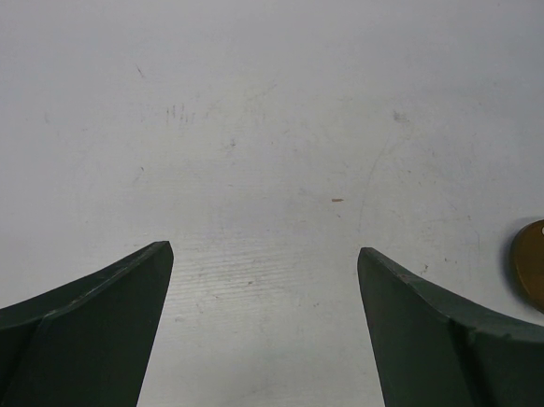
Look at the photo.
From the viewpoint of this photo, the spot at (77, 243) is 0.34 meters away.
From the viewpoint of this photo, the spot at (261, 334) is 0.34 meters away.
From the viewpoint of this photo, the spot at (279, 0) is 0.46 meters away.
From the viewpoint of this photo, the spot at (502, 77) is 0.45 meters away.
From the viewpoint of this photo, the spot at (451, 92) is 0.44 meters away.
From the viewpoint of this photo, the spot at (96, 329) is 0.09 meters away.
